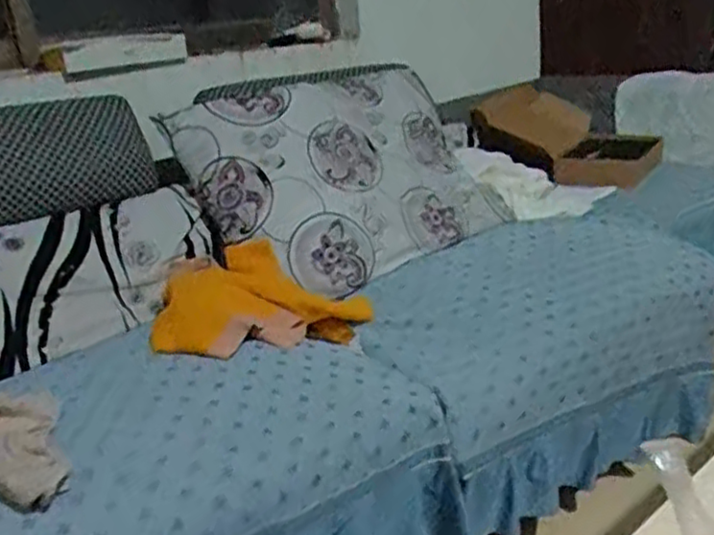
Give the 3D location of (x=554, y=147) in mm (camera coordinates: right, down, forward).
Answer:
(613, -375, 2231)

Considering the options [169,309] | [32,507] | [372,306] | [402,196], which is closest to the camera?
[32,507]

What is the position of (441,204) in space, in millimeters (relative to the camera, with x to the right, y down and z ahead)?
(200, -148, 1690)

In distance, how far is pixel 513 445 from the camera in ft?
4.163

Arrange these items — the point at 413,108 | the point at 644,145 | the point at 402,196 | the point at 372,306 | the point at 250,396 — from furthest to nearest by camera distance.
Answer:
the point at 644,145 → the point at 413,108 → the point at 402,196 → the point at 372,306 → the point at 250,396

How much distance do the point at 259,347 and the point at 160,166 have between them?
0.586 metres

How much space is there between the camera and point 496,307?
1.405 metres

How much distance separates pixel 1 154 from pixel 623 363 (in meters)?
1.276

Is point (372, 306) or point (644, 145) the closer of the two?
point (372, 306)

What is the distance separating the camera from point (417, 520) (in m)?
1.174

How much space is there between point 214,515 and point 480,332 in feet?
1.999

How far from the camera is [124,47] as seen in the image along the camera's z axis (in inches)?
59.26

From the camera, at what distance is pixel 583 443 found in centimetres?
144.5

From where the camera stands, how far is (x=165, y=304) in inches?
55.31

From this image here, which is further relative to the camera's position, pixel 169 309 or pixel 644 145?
pixel 644 145

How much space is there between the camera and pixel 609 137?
7.375 ft

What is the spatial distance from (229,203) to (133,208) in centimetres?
20.2

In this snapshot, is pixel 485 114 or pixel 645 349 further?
pixel 485 114

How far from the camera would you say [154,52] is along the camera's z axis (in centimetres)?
157.2

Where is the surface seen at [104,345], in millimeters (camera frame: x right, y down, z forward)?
(-474, 147, 1345)

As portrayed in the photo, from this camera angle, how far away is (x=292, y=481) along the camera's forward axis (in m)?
1.038

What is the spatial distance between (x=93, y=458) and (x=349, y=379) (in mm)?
432

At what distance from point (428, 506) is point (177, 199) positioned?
32.67 inches
